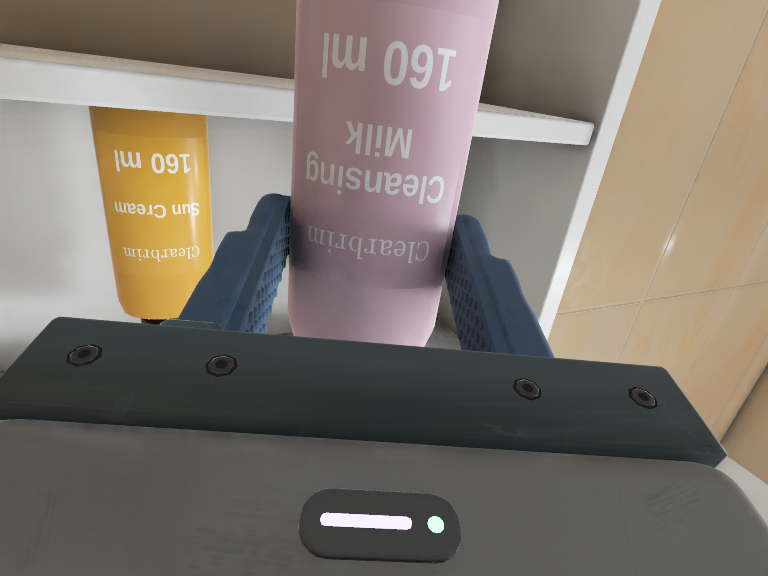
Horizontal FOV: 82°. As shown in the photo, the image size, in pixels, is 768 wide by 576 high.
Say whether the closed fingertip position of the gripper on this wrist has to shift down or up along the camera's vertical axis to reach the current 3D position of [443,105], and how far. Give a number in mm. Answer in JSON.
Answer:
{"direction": "up", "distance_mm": 28}

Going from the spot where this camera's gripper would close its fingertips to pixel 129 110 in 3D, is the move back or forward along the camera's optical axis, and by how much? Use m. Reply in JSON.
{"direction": "forward", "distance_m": 0.055}

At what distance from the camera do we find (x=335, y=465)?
2.27 inches

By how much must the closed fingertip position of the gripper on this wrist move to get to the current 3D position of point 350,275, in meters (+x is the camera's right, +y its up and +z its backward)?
(-0.005, -0.018, 0.021)

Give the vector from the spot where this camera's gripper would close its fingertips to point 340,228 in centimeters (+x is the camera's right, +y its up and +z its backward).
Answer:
(-0.8, -0.4, 2.7)

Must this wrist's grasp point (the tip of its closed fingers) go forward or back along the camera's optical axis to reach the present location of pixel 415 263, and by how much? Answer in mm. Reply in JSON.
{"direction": "back", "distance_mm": 21}

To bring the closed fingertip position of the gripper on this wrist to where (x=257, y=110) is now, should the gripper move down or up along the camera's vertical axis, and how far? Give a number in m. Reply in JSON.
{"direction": "up", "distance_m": 0.057}

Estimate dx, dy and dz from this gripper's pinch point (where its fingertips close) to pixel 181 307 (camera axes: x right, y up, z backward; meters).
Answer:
(-0.120, -0.034, -0.109)

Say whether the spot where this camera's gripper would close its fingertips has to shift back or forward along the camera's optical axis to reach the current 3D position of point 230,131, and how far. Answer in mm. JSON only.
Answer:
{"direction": "forward", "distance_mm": 151}

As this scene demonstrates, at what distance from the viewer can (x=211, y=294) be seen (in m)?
0.103

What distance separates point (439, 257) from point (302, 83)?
0.067 meters

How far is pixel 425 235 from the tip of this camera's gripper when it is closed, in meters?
0.031

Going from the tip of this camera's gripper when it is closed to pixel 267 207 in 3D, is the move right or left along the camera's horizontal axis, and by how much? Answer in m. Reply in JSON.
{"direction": "left", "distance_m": 0.032}

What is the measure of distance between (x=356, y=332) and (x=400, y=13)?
0.307 ft

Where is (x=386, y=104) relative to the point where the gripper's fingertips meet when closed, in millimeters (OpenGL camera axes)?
(6, 28, 44)

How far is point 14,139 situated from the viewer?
265 mm

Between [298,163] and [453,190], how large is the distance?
0.048 meters

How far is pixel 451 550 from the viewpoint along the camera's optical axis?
5.0cm

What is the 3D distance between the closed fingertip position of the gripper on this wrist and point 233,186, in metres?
0.208

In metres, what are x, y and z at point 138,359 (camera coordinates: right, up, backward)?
(-0.038, -0.011, -0.069)
